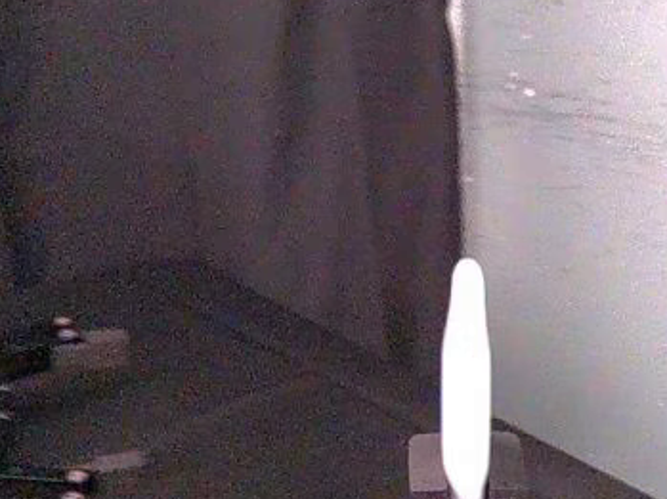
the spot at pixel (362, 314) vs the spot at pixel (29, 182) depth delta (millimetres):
167
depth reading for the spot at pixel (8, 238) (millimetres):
789
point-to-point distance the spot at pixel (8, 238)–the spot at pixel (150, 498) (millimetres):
410
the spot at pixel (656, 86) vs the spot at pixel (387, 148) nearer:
spot at pixel (656, 86)
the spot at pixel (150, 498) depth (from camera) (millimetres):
479
